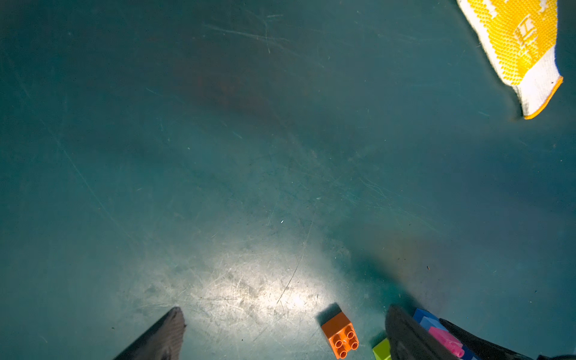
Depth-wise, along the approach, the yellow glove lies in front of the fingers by twenty-three centimetres.
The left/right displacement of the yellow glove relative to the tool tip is twenty-seven centimetres to the right.
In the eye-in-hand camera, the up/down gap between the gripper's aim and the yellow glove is fourteen centimetres up.
